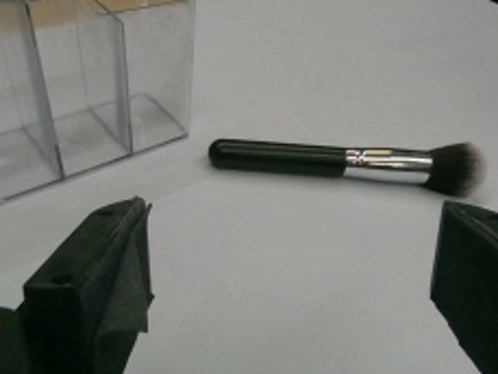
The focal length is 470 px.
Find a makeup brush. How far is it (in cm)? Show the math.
Location: (446, 168)
Opposite edges: (213, 164), (483, 170)
Size in the image = sqrt((483 - 213)^2 + (170 - 164)^2) = 270 px
Physical size ≈ 15.7 cm
Distance = focal length * physical size / size in the image = 470 * 15.7 / 270 = 27.3 cm
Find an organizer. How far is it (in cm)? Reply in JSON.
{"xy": [48, 31], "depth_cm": 20.0}
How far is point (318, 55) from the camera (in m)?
0.403
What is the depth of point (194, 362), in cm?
19.0
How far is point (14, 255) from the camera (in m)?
0.218
